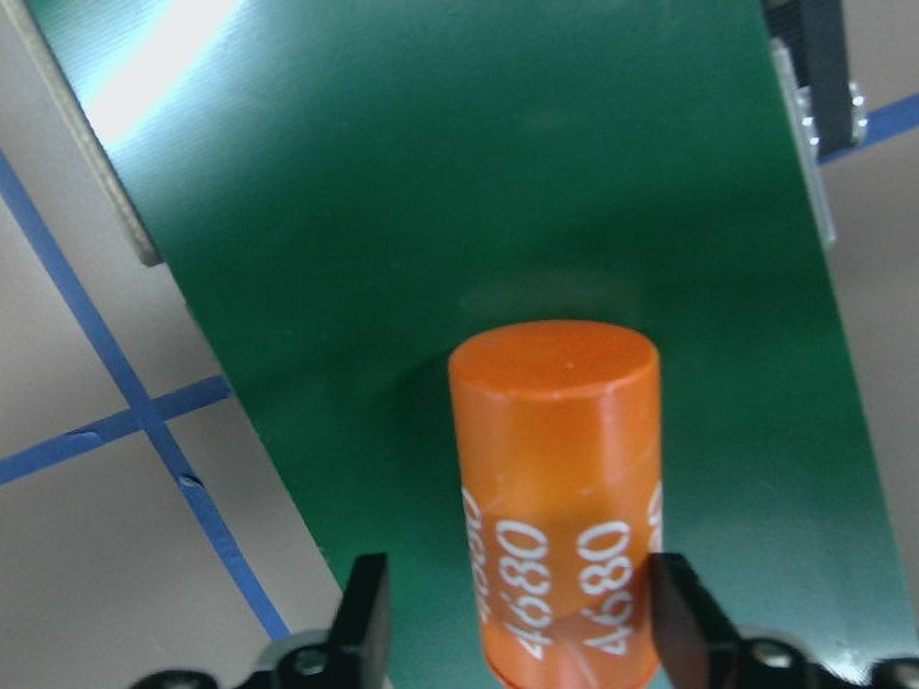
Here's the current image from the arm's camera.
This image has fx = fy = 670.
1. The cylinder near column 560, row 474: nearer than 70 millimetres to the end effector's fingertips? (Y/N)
Y
